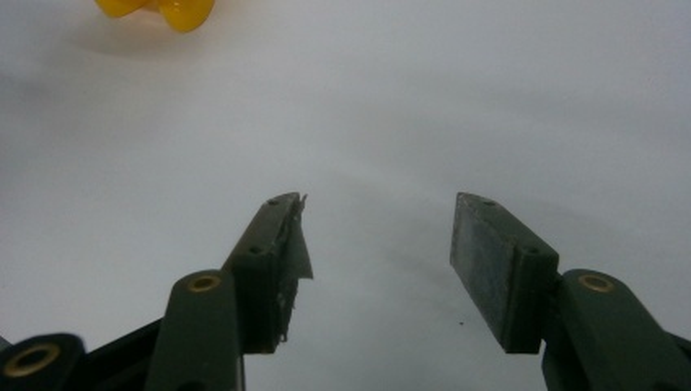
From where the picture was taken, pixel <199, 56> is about 212 millimeters away.
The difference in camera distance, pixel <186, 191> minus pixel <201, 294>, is 116 millimeters.
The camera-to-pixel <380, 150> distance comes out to 169 millimeters.
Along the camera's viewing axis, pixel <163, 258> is 171 millimeters out.
